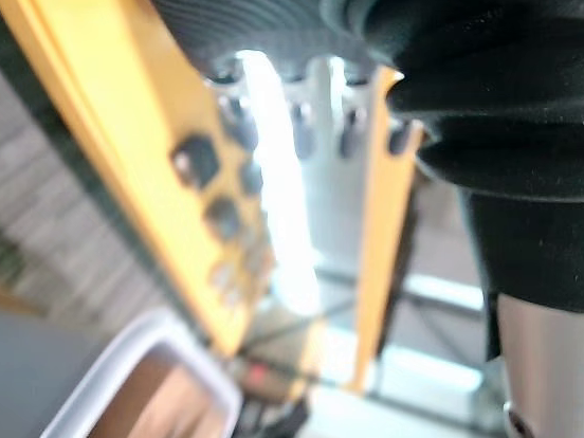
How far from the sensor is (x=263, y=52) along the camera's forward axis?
8.2 centimetres

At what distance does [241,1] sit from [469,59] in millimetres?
47

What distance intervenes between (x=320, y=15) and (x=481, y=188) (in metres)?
0.049

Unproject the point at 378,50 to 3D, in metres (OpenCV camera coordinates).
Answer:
(0.020, -0.038, 0.072)

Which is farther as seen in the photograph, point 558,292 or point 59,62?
point 59,62

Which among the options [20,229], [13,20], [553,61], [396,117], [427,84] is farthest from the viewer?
[20,229]

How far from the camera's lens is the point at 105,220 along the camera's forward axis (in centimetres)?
83.0

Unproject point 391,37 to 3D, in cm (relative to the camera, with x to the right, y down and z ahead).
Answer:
(2.0, -3.6, 6.3)

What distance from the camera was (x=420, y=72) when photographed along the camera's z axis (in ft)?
0.214

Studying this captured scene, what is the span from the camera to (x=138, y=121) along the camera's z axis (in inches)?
23.50

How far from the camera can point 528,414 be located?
0.070 meters

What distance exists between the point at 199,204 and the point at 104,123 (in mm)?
310

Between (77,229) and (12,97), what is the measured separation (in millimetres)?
297

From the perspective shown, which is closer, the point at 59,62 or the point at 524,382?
the point at 524,382

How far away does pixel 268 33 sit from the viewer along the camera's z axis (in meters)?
0.075

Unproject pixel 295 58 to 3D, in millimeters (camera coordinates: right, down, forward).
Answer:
(1, -40, 80)

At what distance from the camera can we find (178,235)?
77.5cm

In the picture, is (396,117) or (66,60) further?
(66,60)

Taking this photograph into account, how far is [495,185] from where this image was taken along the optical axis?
56 mm

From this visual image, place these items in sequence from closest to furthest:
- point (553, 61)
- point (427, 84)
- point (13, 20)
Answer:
point (553, 61) → point (427, 84) → point (13, 20)

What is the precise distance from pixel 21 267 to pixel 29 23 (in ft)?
1.576

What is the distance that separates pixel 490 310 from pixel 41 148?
80.4 centimetres

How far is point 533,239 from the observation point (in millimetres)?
60
